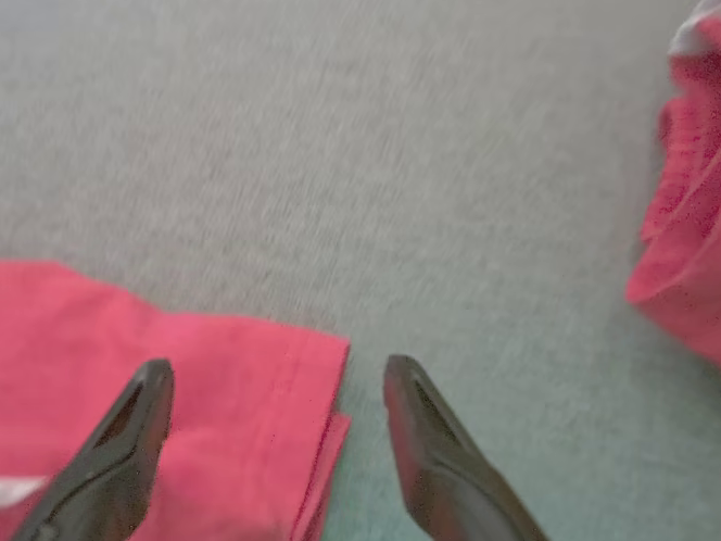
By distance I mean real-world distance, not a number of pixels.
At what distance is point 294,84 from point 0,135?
12.7cm

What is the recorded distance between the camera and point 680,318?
0.151 metres

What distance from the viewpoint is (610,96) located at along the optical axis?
227 mm

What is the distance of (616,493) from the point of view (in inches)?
5.94

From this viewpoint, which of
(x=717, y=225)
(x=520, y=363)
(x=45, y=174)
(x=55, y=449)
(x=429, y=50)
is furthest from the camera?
(x=429, y=50)

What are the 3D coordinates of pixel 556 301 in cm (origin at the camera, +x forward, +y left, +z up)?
(17.8, -5.9, -1.0)

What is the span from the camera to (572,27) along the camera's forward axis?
25.2 cm

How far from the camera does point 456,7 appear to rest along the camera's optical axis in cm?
25.9

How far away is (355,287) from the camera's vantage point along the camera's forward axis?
0.176 meters

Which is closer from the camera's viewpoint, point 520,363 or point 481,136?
point 520,363

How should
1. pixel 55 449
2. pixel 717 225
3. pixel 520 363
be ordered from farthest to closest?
pixel 520 363 → pixel 717 225 → pixel 55 449

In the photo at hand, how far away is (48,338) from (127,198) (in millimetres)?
68

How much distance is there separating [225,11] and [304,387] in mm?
200

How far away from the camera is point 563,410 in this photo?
0.161 metres

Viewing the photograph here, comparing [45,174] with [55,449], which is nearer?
[55,449]

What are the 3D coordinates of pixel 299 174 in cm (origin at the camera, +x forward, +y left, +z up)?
(19.9, 2.3, 3.5)

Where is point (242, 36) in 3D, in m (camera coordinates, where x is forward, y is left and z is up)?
(0.243, 0.054, 0.107)

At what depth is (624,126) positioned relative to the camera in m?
0.218

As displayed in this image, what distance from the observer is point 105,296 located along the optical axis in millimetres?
154

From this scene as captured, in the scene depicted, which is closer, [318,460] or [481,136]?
[318,460]

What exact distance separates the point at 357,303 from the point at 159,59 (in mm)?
152

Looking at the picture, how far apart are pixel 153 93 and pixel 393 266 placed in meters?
0.130

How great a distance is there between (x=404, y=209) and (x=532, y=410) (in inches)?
2.98
